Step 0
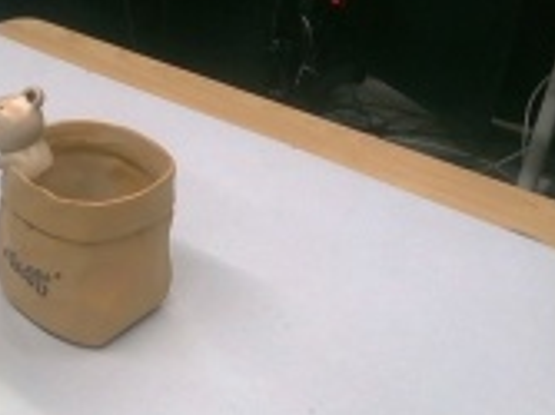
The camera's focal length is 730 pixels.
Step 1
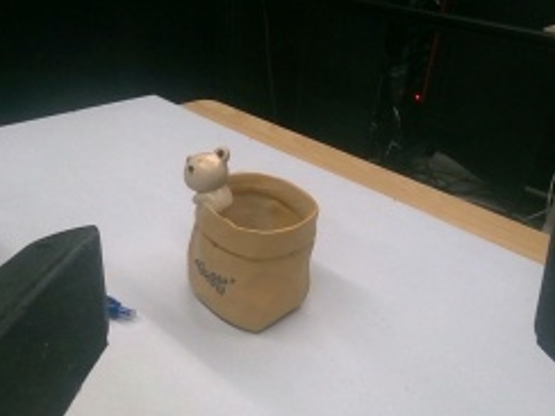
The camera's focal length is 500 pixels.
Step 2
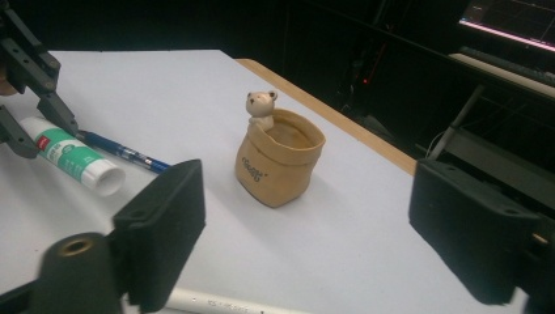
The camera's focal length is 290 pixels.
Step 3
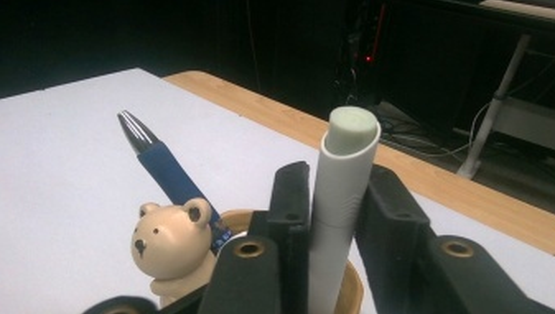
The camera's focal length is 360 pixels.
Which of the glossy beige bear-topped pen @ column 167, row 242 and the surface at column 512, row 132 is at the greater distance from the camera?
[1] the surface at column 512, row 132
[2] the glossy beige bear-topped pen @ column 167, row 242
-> 1
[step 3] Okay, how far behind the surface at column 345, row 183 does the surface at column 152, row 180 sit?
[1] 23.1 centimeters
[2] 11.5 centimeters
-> 1
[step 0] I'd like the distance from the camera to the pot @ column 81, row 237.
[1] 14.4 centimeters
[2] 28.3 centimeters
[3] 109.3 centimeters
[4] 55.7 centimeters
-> 2
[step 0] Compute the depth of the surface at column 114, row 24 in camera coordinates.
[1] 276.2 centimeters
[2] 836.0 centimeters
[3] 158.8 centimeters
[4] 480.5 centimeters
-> 3
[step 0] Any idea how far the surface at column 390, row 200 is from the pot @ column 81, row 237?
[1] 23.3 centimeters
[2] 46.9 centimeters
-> 1
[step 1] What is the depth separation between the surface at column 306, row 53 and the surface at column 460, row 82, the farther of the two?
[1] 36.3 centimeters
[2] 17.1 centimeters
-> 1
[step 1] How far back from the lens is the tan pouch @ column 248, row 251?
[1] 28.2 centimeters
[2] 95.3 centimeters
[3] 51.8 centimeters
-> 1
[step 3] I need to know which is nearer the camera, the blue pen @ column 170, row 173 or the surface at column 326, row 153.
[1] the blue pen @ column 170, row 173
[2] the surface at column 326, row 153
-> 2
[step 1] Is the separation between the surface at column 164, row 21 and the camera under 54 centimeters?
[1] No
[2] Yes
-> 1
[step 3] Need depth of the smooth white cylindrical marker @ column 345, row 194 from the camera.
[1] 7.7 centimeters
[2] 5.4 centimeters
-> 1
